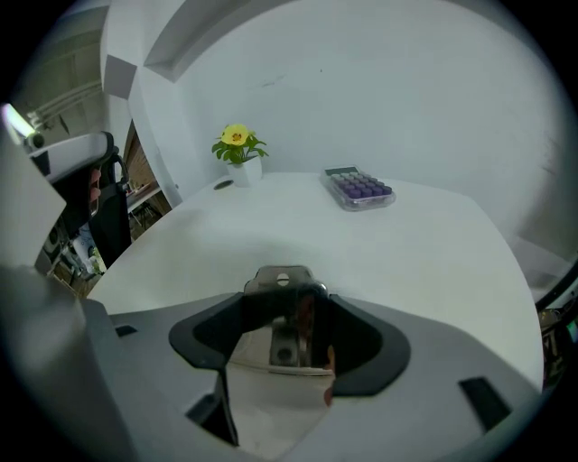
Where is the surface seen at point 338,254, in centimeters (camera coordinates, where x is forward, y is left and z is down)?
(14.9, -5.5, 3.1)

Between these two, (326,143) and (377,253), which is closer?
(377,253)

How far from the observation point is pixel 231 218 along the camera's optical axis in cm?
23.7

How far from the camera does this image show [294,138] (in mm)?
411

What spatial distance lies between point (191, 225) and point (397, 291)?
343 mm

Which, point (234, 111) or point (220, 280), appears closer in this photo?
point (220, 280)

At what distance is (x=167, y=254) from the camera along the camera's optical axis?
189mm

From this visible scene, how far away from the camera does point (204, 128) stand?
51.5 cm

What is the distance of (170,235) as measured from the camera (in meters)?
0.230

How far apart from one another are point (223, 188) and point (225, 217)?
0.587 feet

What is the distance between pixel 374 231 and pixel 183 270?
269mm

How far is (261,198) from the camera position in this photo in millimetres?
282

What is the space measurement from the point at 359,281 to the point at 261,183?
0.316 metres

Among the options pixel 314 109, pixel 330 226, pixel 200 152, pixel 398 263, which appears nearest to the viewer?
pixel 398 263

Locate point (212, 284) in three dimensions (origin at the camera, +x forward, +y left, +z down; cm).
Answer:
(13.9, 9.0, 6.6)

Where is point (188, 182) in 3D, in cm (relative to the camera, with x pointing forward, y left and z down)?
(66.1, 58.9, -26.4)

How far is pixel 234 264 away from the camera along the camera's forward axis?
15.8 centimetres

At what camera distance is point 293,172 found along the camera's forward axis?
0.378 metres

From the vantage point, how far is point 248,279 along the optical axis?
0.141 metres

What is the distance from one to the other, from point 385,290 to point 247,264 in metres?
0.151

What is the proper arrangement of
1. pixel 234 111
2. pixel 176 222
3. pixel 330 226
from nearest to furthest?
pixel 330 226, pixel 176 222, pixel 234 111

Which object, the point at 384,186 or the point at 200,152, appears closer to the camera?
the point at 384,186

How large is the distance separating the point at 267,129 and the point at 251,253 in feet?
1.522
